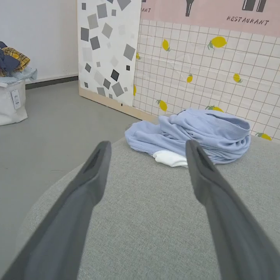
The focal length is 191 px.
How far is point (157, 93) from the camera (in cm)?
120.6
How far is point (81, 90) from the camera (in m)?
1.589
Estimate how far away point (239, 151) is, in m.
0.355
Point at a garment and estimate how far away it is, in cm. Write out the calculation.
Position in the image: (203, 132)
Endpoints: (128, 144), (250, 131)
Apparent size = sqrt((250 - 128)**2 + (144 - 131)**2) = 123 px
True size ~ 23.5 cm
Depth = focal length * true size / apparent size = 191 * 23.5 / 123 = 36.5 cm
